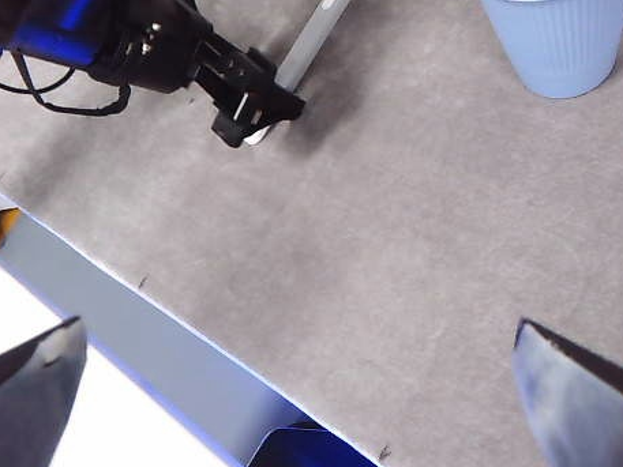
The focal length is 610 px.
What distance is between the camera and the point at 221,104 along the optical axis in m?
0.393

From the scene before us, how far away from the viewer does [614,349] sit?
0.315 meters

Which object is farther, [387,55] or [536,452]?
[387,55]

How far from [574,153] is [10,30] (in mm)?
312

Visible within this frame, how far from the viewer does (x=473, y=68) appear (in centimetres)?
40.6

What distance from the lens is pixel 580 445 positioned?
0.107 meters

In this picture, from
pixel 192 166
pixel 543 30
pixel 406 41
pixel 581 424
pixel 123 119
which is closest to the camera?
pixel 581 424

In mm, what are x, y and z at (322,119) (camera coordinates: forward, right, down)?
(443, 8, -83)

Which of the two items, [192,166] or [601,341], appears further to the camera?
[192,166]

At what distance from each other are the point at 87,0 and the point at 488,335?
0.275m

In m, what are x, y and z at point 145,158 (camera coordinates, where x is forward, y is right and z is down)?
(0.502, -0.137, -0.062)

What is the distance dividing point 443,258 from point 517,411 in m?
0.094

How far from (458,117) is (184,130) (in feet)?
0.727

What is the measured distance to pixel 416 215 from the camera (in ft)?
1.265

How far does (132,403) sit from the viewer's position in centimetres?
42.0

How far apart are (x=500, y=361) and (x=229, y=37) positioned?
340 mm

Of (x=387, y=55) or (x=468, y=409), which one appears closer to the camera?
(x=468, y=409)

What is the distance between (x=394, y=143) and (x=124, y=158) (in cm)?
23.6

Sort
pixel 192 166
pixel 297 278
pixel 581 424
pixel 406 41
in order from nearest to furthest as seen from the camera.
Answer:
pixel 581 424 < pixel 297 278 < pixel 406 41 < pixel 192 166

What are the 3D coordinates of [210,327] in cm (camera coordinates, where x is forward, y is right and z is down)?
(41.8, -6.8, 6.4)

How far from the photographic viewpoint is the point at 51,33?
1.019ft

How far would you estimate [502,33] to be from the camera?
329 millimetres

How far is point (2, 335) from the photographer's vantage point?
49.2 centimetres
